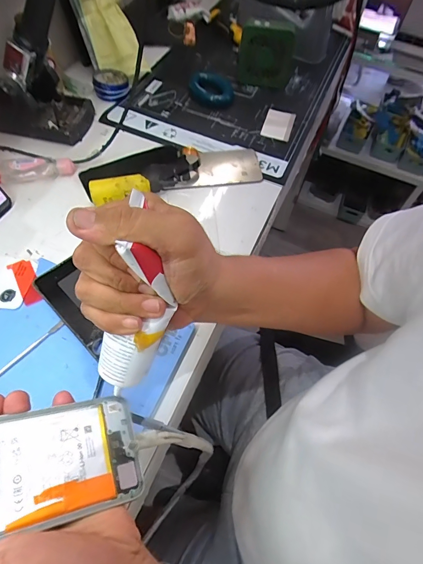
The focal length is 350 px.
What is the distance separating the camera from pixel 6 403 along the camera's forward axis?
24.6 cm

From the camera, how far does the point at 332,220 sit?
1.527 meters

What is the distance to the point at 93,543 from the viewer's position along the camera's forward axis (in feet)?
0.693

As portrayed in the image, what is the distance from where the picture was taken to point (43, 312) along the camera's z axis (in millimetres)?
408

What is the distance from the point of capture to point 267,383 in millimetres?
539

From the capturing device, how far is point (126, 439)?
0.877 feet

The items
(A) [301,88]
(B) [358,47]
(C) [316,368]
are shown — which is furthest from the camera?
(B) [358,47]

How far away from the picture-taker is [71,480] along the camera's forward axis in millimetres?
237

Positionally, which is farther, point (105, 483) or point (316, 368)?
point (316, 368)

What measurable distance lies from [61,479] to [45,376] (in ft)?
0.530

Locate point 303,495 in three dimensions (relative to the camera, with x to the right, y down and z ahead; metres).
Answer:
(0.076, 0.178, 0.291)

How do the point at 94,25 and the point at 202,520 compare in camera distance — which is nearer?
the point at 202,520

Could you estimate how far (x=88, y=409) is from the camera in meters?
0.268

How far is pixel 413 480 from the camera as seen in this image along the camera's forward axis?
20.7 cm

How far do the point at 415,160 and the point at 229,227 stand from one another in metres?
1.097

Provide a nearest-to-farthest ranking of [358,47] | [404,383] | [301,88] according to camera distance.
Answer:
1. [404,383]
2. [301,88]
3. [358,47]

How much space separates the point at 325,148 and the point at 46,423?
132.8 centimetres

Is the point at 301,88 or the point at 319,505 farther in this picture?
the point at 301,88

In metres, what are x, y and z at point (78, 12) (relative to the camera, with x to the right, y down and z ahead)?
(-0.232, -0.470, 0.610)

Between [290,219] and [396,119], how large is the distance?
21.12 inches

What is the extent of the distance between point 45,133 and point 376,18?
1656 mm

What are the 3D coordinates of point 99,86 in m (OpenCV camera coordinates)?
(-0.200, -0.349, 0.625)

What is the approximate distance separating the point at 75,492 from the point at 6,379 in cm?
18.8
